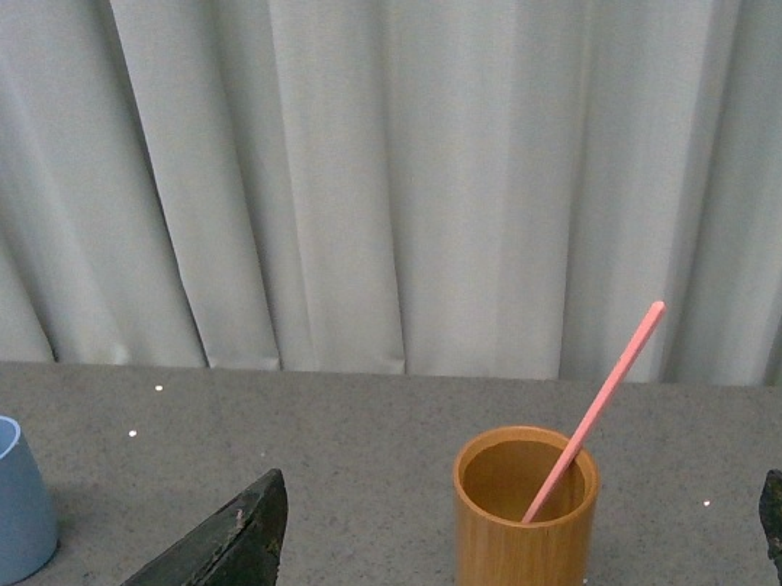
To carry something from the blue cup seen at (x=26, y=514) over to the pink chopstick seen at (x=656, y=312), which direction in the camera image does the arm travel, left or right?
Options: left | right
right
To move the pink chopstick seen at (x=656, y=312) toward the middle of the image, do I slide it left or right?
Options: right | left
left
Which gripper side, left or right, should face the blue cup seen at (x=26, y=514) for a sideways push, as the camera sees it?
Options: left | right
left
